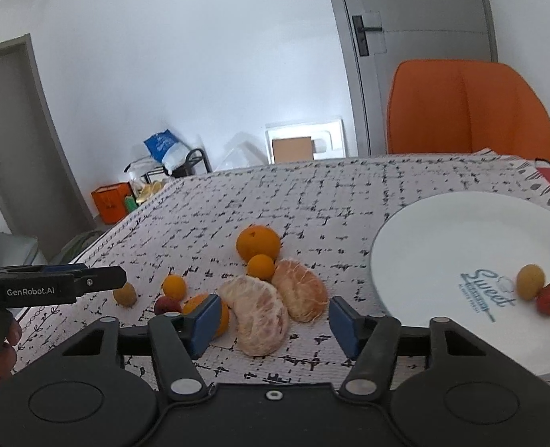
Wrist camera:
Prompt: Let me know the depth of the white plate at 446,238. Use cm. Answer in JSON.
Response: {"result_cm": 24.0}

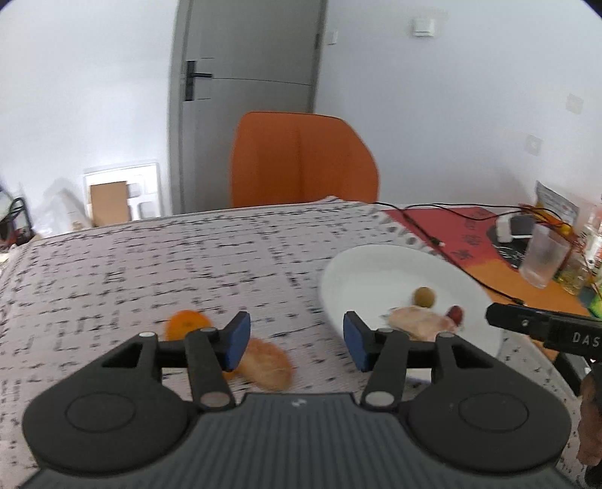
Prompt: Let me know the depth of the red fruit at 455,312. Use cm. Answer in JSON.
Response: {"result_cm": 26.3}

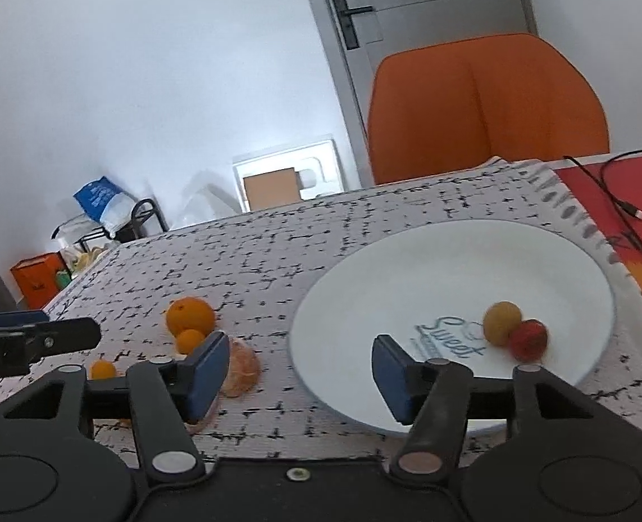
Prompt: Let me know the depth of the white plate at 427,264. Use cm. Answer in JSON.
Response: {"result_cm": 32.5}

